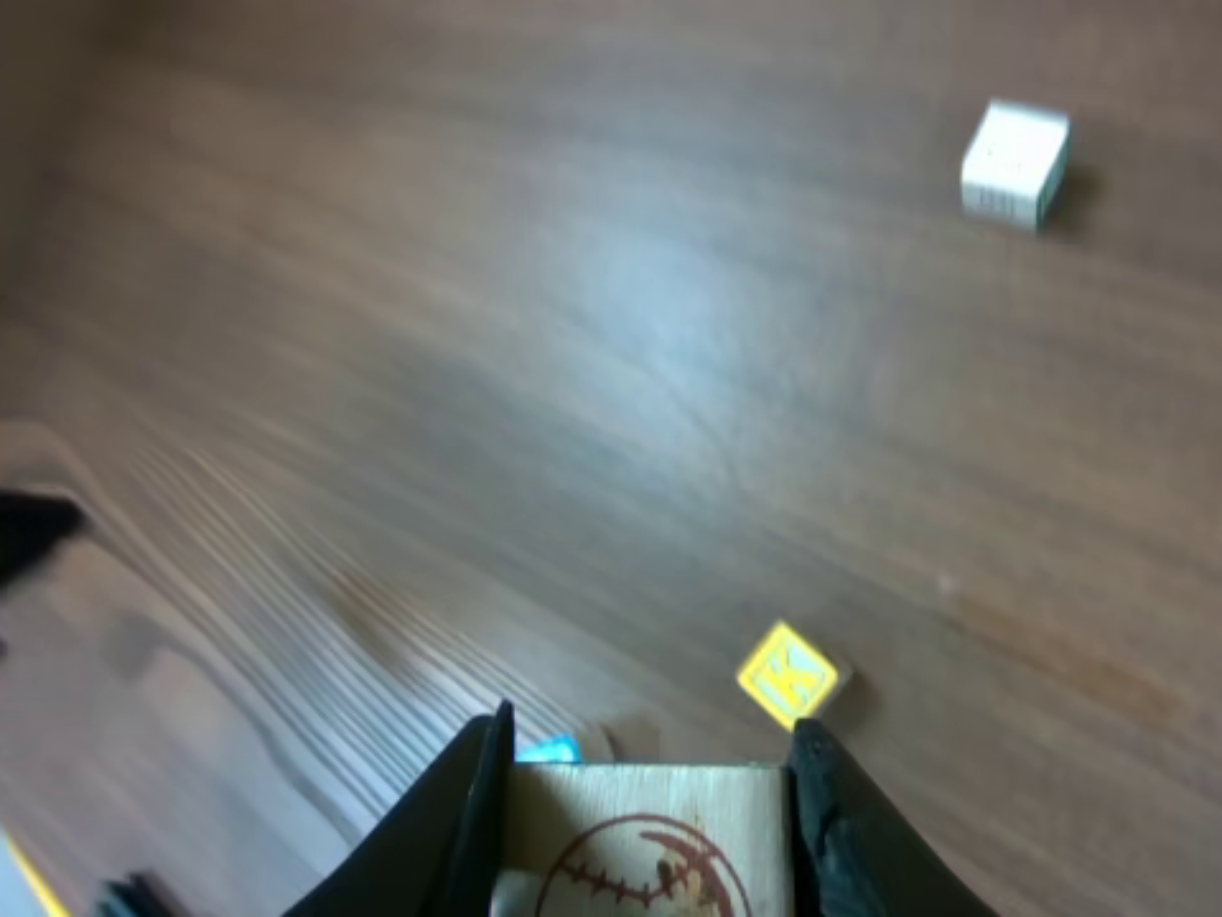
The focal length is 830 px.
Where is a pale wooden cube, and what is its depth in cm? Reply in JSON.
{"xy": [1011, 169], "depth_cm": 31.3}
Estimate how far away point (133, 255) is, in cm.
58.3
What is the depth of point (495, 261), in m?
0.446
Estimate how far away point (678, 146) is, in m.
0.411
